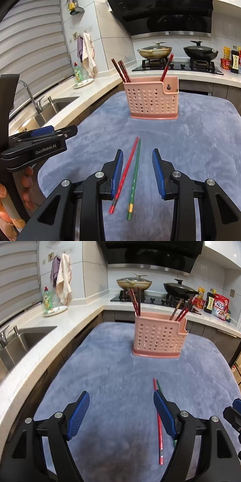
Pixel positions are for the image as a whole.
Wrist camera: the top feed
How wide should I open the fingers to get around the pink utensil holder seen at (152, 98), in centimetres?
Approx. 18.0 centimetres
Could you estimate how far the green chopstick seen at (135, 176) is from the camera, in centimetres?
Approx. 25.9 centimetres
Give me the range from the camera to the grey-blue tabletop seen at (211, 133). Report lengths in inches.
Approx. 12.7 inches
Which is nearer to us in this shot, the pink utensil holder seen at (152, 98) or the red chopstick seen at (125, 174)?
The red chopstick
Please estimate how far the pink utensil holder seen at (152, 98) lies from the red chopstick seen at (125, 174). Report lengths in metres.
Approx. 0.252 metres
